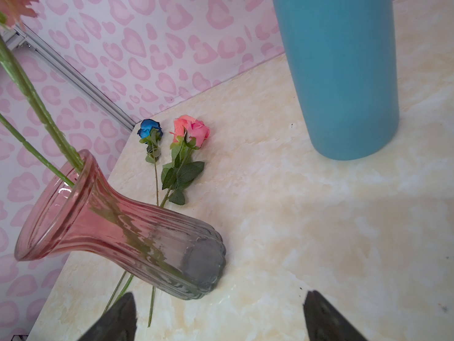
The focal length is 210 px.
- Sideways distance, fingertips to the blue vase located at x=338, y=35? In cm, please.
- 9.5cm to the right
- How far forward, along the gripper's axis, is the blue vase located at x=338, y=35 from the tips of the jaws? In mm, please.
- 128mm
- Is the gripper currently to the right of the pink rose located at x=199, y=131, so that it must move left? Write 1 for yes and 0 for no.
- 1
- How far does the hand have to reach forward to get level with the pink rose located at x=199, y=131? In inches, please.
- 14.9in
